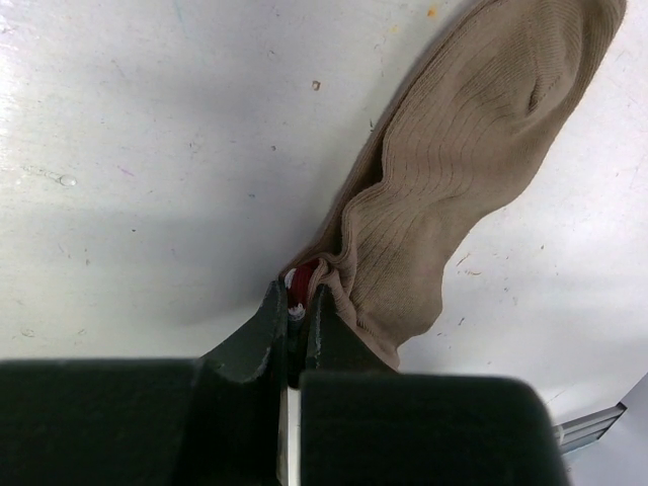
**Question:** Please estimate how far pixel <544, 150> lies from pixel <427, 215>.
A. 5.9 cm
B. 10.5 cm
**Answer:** A

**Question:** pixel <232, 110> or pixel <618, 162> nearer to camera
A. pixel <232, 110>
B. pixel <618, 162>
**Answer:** A

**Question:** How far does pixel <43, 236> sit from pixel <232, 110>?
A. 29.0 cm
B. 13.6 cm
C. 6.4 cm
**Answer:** C

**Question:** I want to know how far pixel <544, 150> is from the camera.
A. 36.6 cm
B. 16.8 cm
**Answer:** B

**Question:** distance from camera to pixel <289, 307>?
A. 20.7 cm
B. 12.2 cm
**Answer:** B

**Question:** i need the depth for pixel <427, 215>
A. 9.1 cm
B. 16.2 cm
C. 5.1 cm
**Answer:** B

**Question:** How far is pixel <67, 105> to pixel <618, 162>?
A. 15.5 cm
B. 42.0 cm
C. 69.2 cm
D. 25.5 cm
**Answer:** D

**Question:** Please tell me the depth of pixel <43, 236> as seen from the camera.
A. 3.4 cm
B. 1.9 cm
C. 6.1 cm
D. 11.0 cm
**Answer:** D

